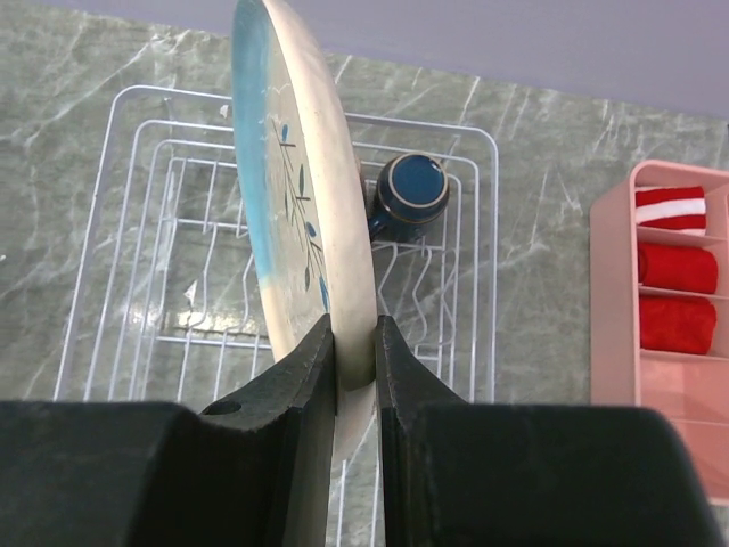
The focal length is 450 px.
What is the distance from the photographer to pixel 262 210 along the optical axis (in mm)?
277

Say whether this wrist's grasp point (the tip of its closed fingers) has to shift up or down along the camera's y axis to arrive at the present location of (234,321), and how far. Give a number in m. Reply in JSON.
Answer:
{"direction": "down", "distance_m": 0.030}

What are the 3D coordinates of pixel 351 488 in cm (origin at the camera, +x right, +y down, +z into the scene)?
(-2.0, 20.2, 41.6)

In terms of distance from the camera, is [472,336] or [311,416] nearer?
[311,416]

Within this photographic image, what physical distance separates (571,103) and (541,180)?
11.1 centimetres

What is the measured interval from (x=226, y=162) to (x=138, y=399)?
9.61 inches

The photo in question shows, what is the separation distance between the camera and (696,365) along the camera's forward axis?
1.501ft

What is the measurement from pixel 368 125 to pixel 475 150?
0.402 feet

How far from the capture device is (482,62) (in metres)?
0.500

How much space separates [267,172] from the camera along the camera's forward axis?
260mm

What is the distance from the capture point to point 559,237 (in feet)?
1.619

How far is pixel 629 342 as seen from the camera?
1.305 feet

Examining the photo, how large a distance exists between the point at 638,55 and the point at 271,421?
1.836ft

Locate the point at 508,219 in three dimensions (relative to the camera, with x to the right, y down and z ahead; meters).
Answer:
(0.148, -0.057, 0.490)

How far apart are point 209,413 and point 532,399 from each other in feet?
1.439

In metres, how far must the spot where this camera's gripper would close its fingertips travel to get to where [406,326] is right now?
0.308

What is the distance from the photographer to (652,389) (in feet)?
1.537

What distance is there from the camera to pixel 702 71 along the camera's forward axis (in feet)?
1.579

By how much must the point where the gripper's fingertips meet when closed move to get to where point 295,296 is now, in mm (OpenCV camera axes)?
(-39, -4, 111)

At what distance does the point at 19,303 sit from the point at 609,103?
66.9 centimetres

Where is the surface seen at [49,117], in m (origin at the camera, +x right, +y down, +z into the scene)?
(-0.326, -0.155, 0.447)

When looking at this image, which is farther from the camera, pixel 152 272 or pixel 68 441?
pixel 152 272

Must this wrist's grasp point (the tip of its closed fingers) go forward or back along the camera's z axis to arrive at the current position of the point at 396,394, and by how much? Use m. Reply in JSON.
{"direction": "back", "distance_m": 0.067}

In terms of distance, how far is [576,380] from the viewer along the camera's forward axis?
0.464 meters

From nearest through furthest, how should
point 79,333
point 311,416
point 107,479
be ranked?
point 107,479, point 311,416, point 79,333

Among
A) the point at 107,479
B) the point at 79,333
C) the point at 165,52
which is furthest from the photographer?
the point at 165,52

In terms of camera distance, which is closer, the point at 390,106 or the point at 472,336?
the point at 472,336
